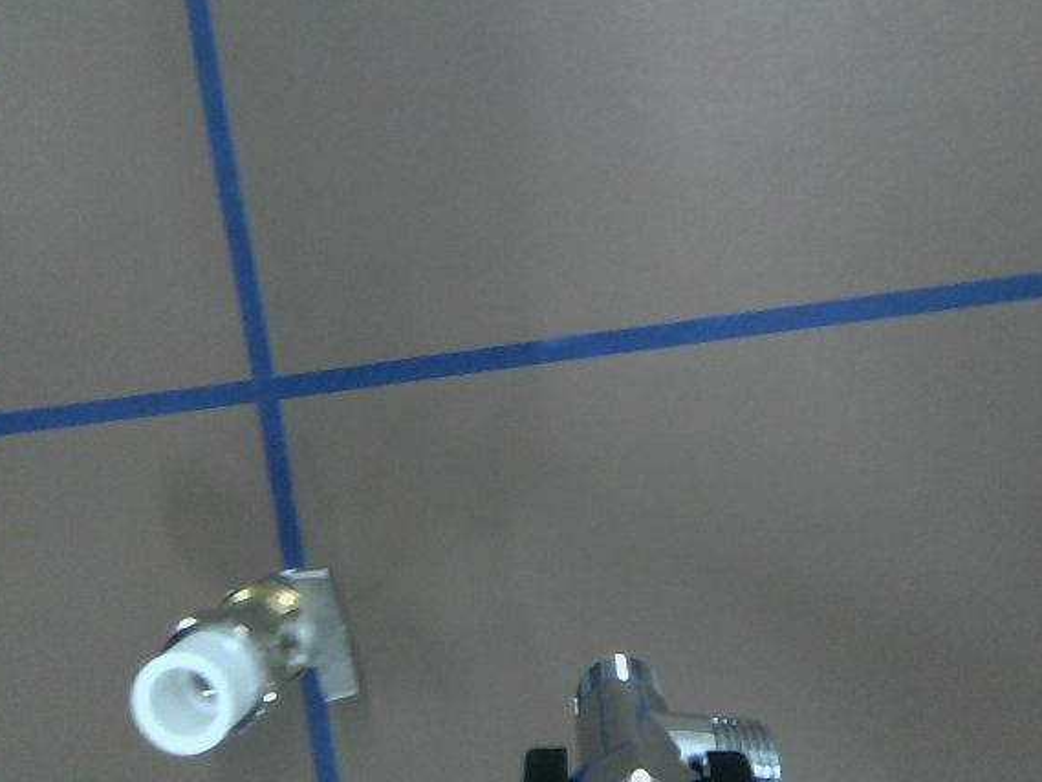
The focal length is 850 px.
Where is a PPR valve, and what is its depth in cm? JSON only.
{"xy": [226, 662], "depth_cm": 29.4}
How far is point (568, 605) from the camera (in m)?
0.349
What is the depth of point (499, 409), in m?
0.349
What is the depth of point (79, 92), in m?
0.361
